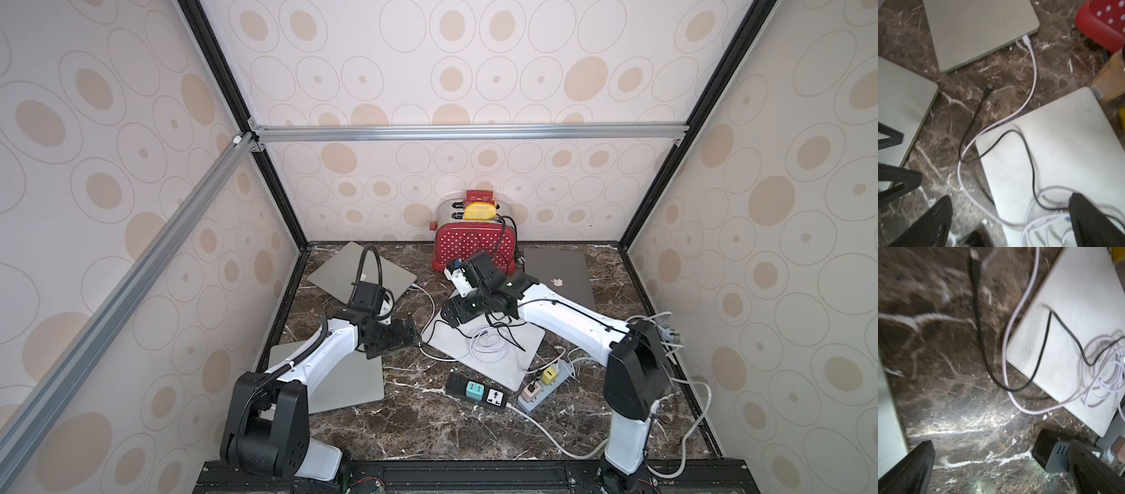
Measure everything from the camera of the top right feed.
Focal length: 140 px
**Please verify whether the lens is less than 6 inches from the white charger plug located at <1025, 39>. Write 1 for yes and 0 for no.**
0

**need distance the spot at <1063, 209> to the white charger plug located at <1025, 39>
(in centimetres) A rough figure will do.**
27 centimetres

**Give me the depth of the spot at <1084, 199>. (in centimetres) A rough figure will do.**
8 centimetres

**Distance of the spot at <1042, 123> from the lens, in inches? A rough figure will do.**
9 inches

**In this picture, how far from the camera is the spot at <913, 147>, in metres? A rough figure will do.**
0.29 metres

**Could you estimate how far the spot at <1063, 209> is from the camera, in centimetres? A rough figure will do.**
20 centimetres

